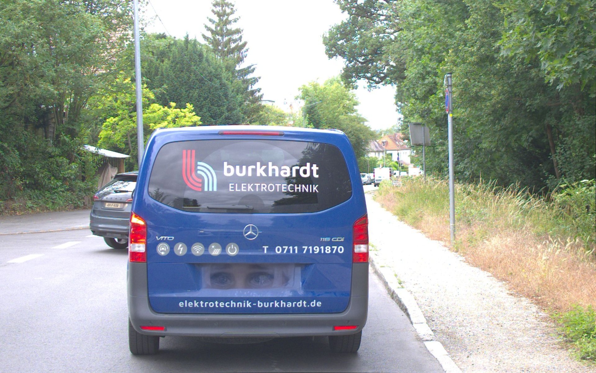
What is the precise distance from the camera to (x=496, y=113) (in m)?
23.9

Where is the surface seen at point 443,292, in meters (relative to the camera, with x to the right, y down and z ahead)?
(1.68, 1.24, 12.17)

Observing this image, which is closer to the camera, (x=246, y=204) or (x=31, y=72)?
(x=246, y=204)

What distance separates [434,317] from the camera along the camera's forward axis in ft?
34.6

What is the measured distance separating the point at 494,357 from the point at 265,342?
2.13m

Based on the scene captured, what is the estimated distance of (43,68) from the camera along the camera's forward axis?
2928 cm

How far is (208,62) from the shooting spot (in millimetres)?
59720

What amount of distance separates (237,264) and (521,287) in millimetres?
5778

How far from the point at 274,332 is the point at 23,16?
23.4 m

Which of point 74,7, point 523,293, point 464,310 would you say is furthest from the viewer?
point 74,7

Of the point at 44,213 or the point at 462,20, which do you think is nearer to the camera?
the point at 462,20

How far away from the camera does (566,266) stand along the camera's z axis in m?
12.6

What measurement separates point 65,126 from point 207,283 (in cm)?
3114

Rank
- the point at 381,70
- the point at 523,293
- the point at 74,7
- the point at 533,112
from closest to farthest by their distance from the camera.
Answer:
the point at 523,293 → the point at 533,112 → the point at 74,7 → the point at 381,70

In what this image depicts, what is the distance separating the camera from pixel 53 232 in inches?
973

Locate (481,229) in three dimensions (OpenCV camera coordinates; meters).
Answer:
(3.06, 0.77, 17.52)

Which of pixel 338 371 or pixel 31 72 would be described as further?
pixel 31 72

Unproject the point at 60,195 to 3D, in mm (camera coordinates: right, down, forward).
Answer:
(-7278, 375, 32857)

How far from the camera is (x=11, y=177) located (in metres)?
32.1

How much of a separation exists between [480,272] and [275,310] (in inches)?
275

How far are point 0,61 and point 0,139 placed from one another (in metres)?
3.55

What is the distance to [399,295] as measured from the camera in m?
12.5

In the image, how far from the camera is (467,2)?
82.3 ft
